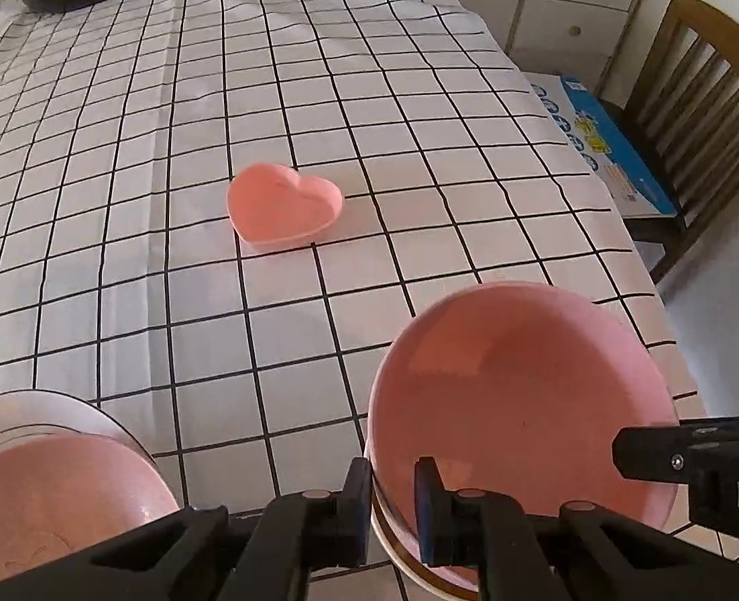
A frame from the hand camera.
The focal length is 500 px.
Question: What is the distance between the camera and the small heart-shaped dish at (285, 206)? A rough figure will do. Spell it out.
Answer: thirty-two centimetres

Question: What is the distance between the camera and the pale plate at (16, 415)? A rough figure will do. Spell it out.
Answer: twenty-one centimetres

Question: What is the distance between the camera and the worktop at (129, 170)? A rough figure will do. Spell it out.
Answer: thirty-five centimetres

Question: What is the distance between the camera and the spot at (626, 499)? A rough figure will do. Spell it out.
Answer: fifteen centimetres

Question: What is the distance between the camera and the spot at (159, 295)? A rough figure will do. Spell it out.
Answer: twenty-nine centimetres

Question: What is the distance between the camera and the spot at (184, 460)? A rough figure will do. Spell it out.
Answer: twenty-four centimetres

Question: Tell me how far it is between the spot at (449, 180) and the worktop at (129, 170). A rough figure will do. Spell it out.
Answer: twenty-four centimetres

